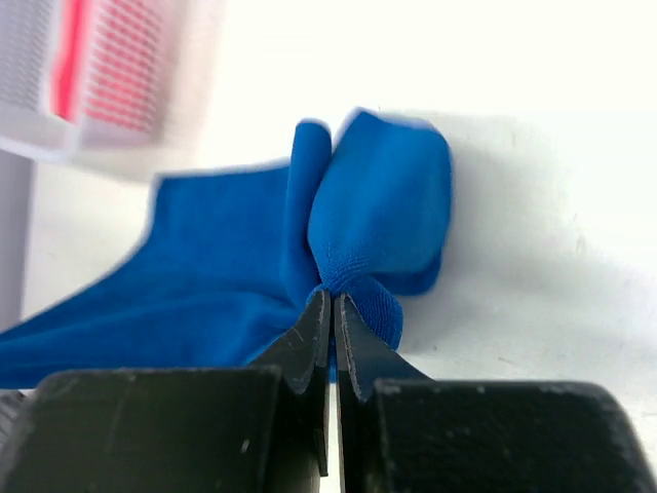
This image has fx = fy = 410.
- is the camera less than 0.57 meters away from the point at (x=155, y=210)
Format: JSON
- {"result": true}
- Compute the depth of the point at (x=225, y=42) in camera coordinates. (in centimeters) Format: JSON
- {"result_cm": 40.0}
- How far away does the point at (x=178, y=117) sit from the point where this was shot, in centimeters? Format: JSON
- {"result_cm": 43.6}
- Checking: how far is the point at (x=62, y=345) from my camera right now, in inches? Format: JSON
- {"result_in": 14.2}
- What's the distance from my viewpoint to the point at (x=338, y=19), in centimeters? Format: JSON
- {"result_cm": 33.2}
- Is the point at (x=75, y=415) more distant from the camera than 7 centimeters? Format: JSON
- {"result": false}
